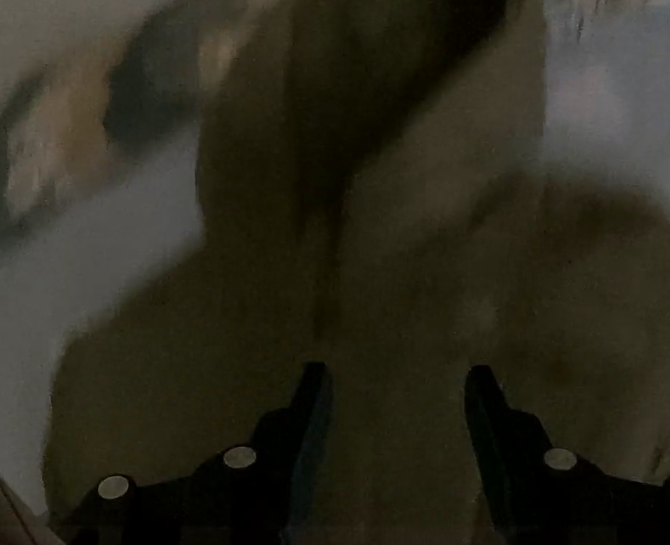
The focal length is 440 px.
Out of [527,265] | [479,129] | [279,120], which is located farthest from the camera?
[279,120]

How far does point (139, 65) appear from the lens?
1.604 feet

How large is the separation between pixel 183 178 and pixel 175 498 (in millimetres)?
478

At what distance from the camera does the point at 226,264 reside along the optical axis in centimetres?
33.8

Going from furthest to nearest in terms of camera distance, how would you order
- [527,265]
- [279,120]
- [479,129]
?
[279,120], [479,129], [527,265]

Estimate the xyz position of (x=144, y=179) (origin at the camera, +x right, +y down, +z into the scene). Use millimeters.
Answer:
(-263, -122, 543)

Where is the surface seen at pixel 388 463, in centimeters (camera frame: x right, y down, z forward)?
(2.5, 9.8, 20.6)

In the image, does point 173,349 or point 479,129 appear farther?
point 173,349

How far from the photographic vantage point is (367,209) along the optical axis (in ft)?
0.996

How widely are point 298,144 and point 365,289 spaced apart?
0.126 metres

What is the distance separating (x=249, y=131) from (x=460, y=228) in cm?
17.3

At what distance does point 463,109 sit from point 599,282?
14.0 cm

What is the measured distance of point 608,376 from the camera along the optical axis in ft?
0.557

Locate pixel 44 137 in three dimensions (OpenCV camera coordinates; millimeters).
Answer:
(-504, -219, 591)

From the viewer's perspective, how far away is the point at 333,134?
332 millimetres

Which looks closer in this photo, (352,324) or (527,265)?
(527,265)

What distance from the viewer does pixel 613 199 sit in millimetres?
228

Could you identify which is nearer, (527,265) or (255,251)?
(527,265)

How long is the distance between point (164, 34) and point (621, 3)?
551mm

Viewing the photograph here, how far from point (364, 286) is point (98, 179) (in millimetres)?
522

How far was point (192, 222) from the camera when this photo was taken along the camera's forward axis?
17.57 inches

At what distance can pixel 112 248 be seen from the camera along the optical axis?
1.602 ft

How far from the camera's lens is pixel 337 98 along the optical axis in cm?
32.5
